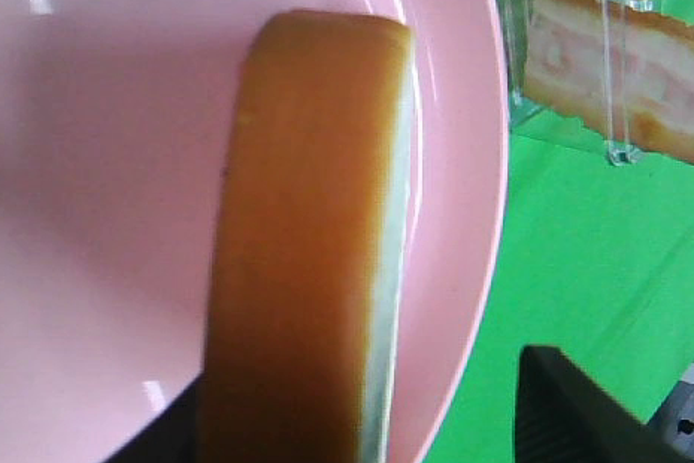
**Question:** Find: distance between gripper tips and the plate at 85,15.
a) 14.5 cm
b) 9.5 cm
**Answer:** b)

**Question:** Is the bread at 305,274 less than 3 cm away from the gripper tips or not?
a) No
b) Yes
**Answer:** a)

